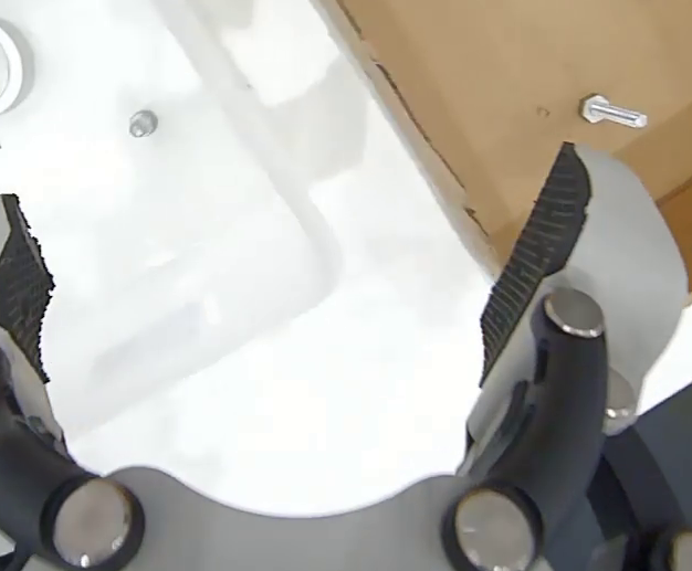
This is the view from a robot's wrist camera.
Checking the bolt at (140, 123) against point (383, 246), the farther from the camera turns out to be point (383, 246).
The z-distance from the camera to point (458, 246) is 0.311 metres.
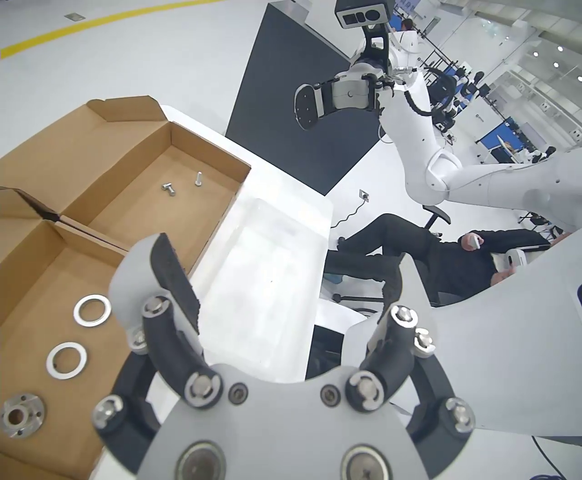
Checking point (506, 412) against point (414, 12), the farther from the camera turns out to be point (414, 12).
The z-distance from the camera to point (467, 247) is 1.050 metres.
